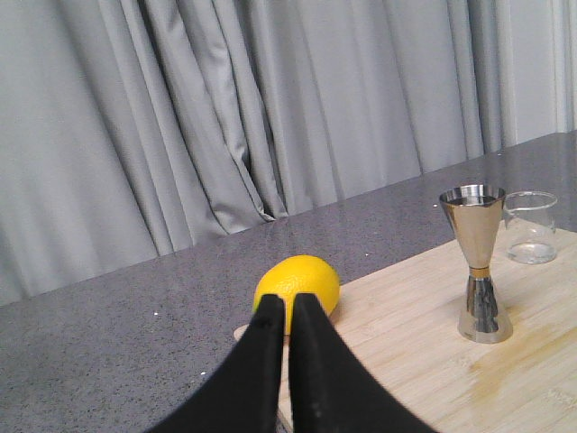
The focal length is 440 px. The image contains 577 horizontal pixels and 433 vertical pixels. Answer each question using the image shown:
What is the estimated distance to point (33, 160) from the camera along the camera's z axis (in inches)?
26.13

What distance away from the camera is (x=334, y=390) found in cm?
7.2

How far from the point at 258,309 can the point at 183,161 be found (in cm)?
63.5

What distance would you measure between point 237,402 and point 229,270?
569 millimetres

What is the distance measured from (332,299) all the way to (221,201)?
39.8cm

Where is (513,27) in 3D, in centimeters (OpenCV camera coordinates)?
(45.2, -34.3, 90.5)

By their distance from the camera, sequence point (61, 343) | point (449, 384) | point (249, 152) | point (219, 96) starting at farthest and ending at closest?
1. point (249, 152)
2. point (219, 96)
3. point (61, 343)
4. point (449, 384)

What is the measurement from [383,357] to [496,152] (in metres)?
0.709

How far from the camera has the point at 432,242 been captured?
582 mm

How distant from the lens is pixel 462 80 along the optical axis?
2.910 ft

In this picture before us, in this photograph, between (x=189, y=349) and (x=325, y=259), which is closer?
(x=189, y=349)

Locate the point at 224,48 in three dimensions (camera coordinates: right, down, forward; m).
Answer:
(-0.100, -0.232, 0.693)

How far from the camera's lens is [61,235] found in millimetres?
691

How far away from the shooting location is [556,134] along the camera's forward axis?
97.0 centimetres

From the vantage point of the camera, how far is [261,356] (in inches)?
3.23

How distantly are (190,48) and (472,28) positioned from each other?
0.567 metres

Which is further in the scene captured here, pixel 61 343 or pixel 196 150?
pixel 196 150

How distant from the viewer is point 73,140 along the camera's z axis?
2.145ft

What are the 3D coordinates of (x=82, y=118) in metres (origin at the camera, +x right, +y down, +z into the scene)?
(-0.302, -0.116, 0.655)

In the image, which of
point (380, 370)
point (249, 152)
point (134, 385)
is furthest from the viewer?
point (249, 152)

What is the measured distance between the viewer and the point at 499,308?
35.1 centimetres

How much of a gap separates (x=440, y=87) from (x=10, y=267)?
80.8 cm
